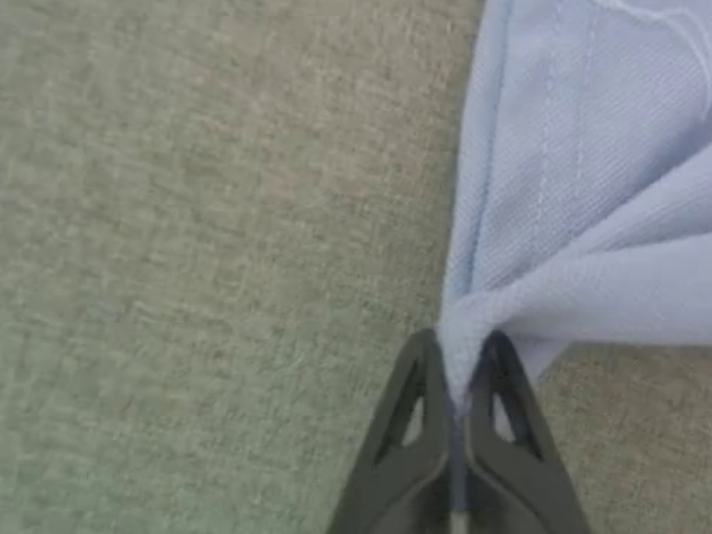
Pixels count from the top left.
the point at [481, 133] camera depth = 0.13 m
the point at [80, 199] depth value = 0.12 m
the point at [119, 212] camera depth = 0.12 m
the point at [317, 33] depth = 0.13 m
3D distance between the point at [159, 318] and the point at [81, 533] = 0.04 m
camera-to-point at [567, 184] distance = 0.13 m
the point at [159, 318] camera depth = 0.13 m
